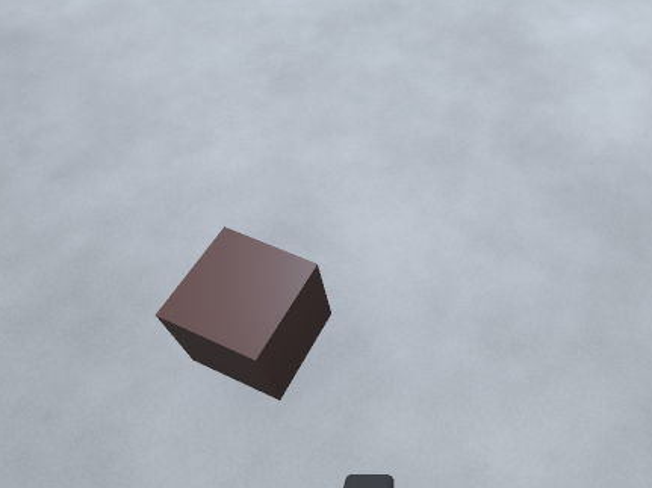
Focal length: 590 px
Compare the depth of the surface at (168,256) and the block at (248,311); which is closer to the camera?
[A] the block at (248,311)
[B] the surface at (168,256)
A
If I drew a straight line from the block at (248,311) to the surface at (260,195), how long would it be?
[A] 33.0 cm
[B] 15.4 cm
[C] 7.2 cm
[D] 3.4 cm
C
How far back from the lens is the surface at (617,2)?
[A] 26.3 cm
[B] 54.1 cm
A
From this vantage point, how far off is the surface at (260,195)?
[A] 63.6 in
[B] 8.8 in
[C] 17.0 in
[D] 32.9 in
B
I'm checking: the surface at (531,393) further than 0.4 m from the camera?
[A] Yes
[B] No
B
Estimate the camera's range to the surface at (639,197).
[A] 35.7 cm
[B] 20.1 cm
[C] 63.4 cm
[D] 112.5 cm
B
